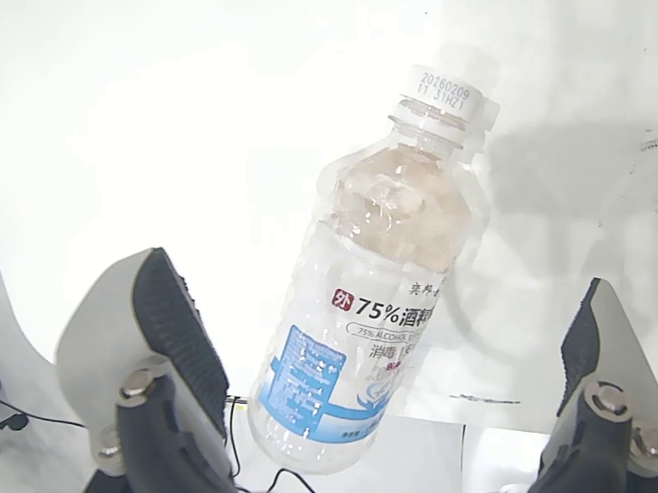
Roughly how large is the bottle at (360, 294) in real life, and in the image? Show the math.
True span ≈ 16.4 cm
Edges: (287, 466), (454, 78)
Span in the image = sqrt((454 - 287)^2 + (466 - 78)^2) = 422 px
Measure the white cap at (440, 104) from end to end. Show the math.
True span ≈ 2.7 cm
Edges: (403, 89), (474, 118)
Span in the image = sqrt((474 - 403)^2 + (118 - 89)^2) = 77 px
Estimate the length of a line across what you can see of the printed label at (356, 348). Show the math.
True span ≈ 5.2 cm
Edges: (283, 318), (403, 368)
Span in the image = sqrt((403 - 283)^2 + (368 - 318)^2) = 130 px
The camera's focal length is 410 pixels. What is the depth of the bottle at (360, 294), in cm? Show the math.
Distance from the camera = focal length * true span / span in the image = 410 * 16.4 / 422 = 15.9 cm
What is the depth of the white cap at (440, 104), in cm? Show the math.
Distance from the camera = focal length * true span / span in the image = 410 * 2.7 / 77 = 14.4 cm
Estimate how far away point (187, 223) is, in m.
0.24
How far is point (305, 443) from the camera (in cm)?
16.5
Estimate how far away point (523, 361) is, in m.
0.21
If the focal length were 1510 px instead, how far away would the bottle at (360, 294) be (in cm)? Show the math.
Distance from the camera = focal length * true span / span in the image = 1510 * 16.4 / 422 = 58.7 cm
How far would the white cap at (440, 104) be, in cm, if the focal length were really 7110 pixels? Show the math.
Distance from the camera = focal length * true span / span in the image = 7110 * 2.7 / 77 = 249.3 cm
